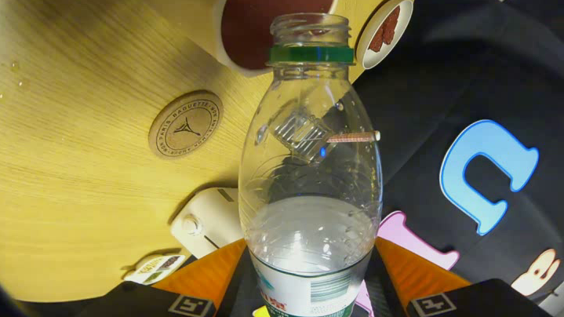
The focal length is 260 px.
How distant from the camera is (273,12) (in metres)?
0.147

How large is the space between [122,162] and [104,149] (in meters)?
0.032

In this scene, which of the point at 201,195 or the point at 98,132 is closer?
the point at 98,132

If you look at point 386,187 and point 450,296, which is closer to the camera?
point 450,296

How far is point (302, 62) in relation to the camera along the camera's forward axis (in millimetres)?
81

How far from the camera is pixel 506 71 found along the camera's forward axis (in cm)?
54.3

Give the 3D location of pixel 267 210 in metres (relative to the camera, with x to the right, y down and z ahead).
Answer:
(-0.006, 0.023, 0.097)

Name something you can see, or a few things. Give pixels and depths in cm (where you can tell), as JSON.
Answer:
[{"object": "coaster", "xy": [184, 124], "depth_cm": 26.3}, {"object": "bench", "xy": [63, 76]}, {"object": "bottle", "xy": [311, 186], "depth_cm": 8.9}]

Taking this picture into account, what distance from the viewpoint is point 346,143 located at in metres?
0.087

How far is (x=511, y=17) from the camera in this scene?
46.8 centimetres

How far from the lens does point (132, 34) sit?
147 millimetres

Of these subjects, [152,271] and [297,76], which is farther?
[152,271]

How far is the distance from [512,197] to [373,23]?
2.194 feet

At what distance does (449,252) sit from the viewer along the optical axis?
21.73 inches

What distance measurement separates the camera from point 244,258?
0.124 meters

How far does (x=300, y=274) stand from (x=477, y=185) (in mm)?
690

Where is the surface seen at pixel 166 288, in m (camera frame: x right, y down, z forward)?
(-0.052, 0.066, 0.090)

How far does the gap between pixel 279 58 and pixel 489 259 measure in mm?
833
